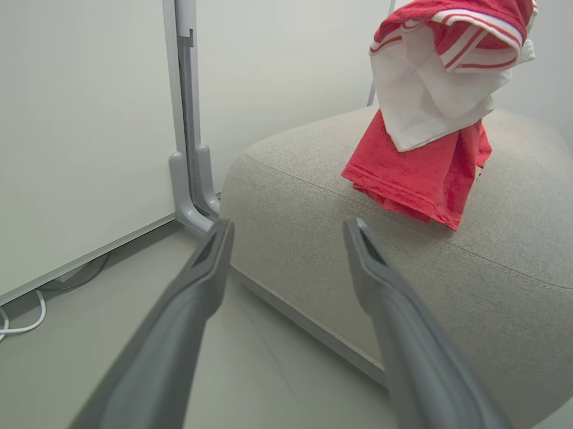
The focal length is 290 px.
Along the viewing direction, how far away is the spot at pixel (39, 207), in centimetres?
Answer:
51.2
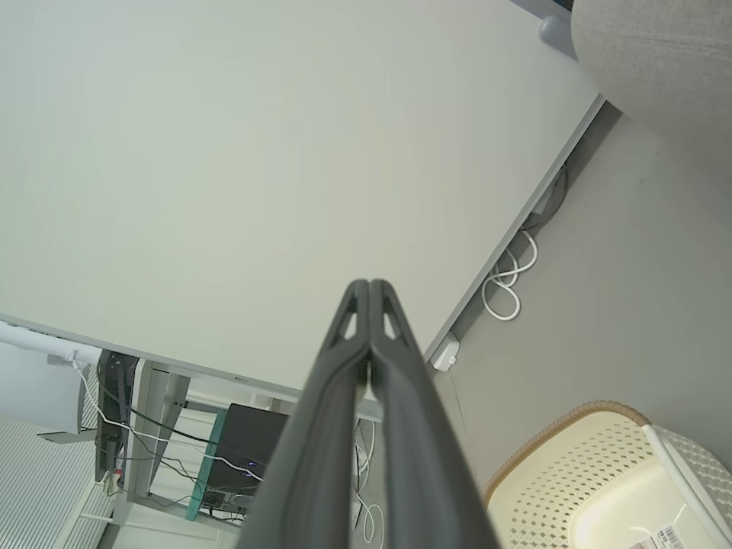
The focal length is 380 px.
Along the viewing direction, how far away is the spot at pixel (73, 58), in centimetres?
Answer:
56.4
